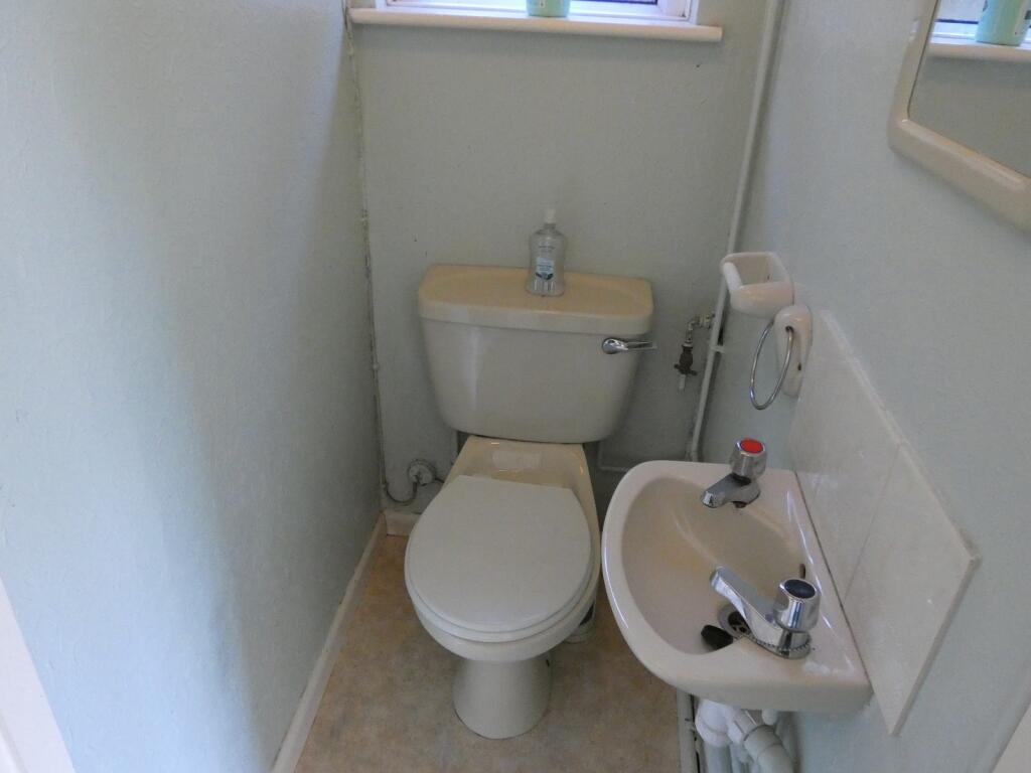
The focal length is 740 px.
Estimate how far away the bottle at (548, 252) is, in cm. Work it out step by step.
Endpoints: (549, 208), (546, 296)
Physical size ≈ 17.8 cm
Size in the image = √((549 - 546)² + (296 - 208)²) = 88 px
Depth = focal length · physical size / size in the image = 740 · 17.8 / 88 = 149.7 cm
